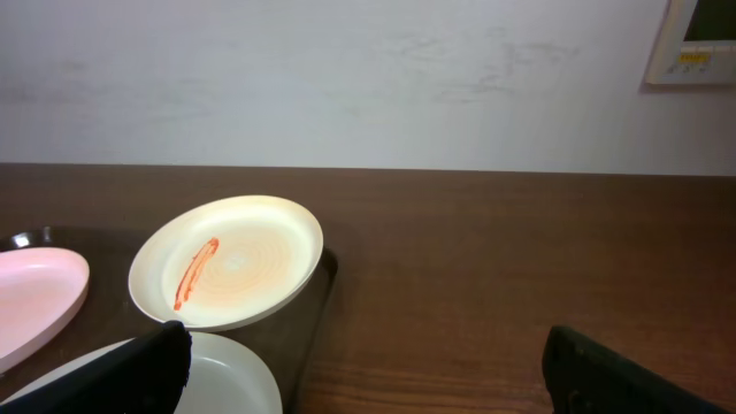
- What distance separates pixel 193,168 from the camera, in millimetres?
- About 632 millimetres.
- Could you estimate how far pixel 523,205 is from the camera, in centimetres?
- About 49.5 centimetres.
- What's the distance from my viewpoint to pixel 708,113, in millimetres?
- About 509 millimetres.
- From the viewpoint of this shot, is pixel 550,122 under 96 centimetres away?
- Yep.
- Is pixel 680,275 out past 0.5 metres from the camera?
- Nope.
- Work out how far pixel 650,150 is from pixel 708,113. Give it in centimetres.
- About 7.8 centimetres.
